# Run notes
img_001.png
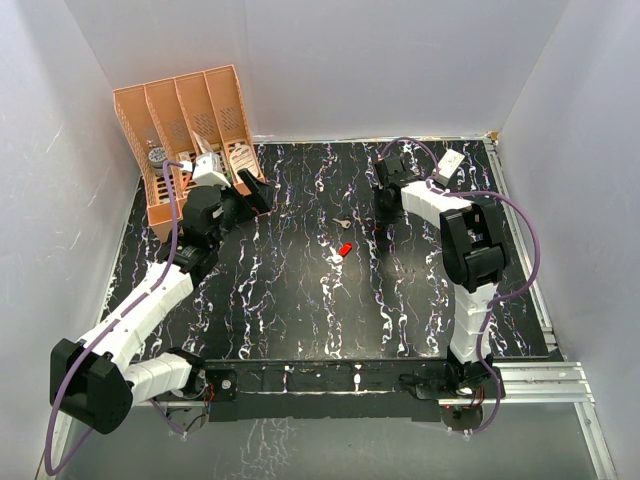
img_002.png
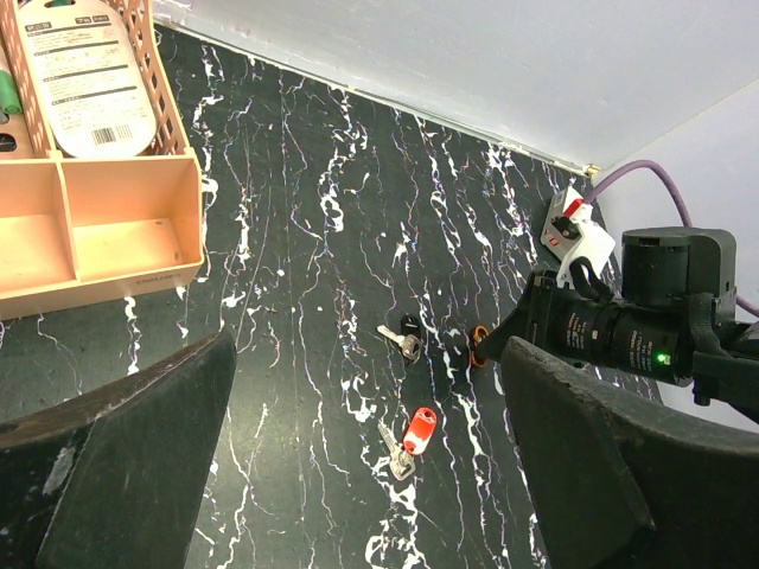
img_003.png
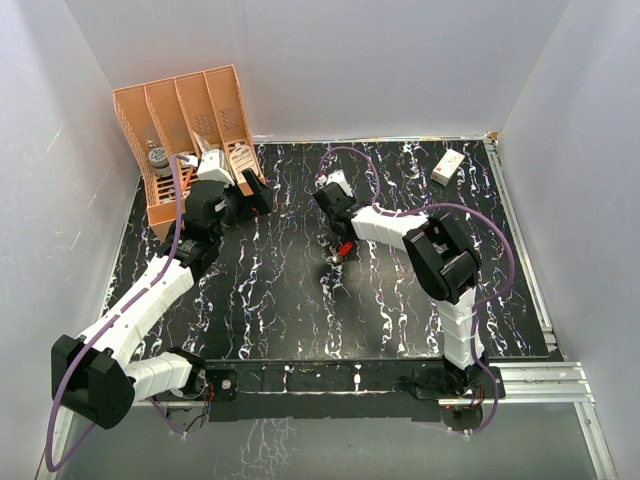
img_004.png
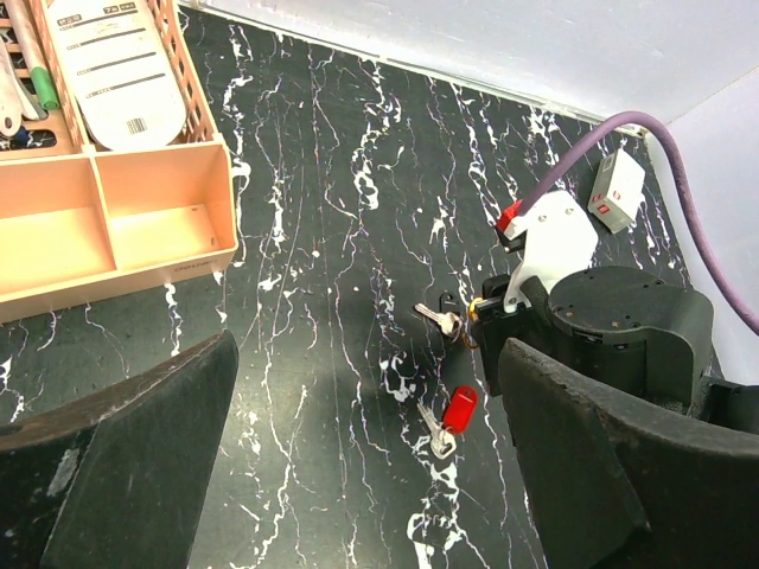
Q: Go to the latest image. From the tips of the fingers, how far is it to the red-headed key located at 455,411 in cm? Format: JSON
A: {"result_cm": 30.5}
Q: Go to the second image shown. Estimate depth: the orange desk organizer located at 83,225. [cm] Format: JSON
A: {"result_cm": 34.5}
